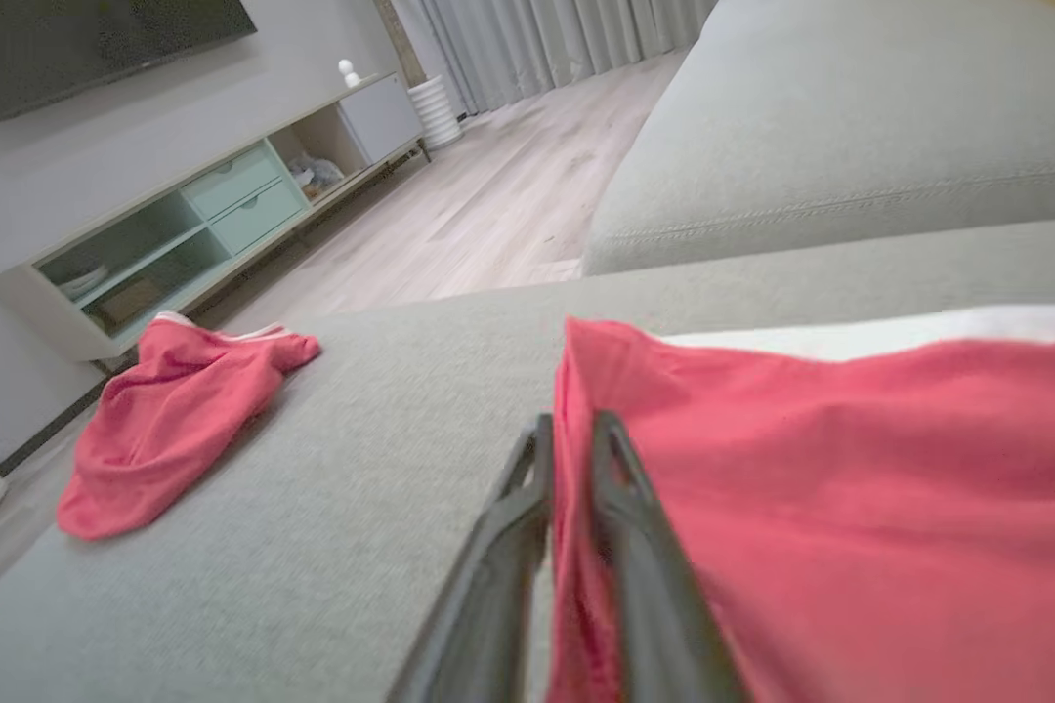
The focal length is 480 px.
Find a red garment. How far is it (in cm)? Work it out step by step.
Location: (178, 403)
Endpoints: (57, 521), (234, 338)
Size in pixels = √((234 − 57)² + (521 − 338)²) = 255 px
Actual size ≈ 17.9 cm
Depth = focal length × actual size ÷ size in pixels = 480 × 17.9 ÷ 255 = 33.7 cm
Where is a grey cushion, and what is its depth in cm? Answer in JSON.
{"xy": [864, 118], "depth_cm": 43.8}
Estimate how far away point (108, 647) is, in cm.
23.5
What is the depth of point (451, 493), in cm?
22.3
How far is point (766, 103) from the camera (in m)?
0.543
